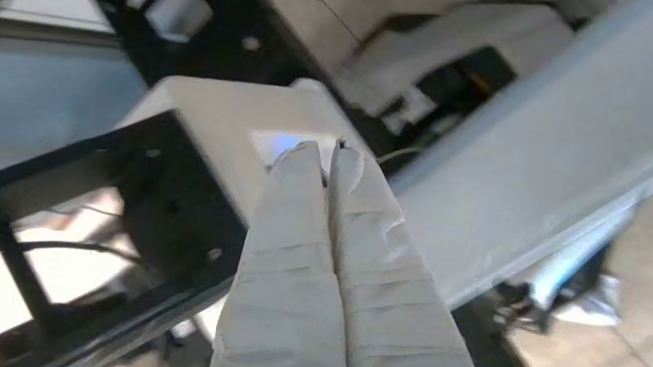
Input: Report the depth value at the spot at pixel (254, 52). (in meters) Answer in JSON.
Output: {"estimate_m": 0.510}
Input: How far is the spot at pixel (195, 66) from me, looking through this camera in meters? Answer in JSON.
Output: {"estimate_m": 0.526}
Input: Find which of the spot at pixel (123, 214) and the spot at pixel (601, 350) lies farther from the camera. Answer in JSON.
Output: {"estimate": "spot at pixel (601, 350)"}
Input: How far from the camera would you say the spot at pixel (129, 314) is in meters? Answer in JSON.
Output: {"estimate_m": 0.261}
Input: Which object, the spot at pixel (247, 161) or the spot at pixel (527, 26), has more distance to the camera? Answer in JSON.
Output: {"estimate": "spot at pixel (527, 26)"}
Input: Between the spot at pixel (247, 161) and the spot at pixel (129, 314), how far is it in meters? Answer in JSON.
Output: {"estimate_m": 0.100}
